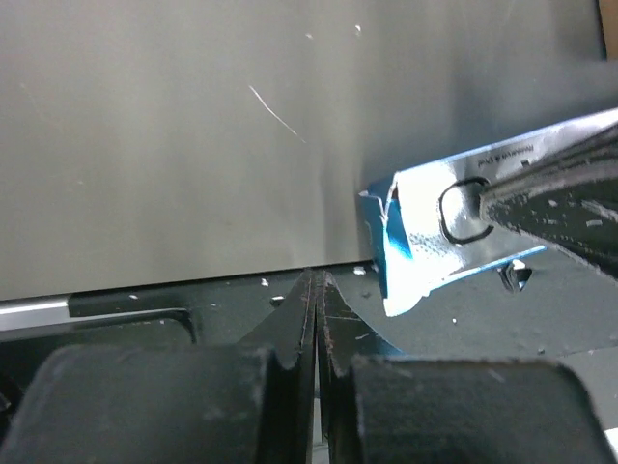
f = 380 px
The real-world distance between pixel <46, 81> and pixel <504, 200> is approximately 17.3 centimetres.
The vector from pixel <95, 92> to pixel <496, 317> has a length of 21.0 centimetres.
From the viewpoint of this photo, pixel <95, 92> is 14.5 centimetres away.
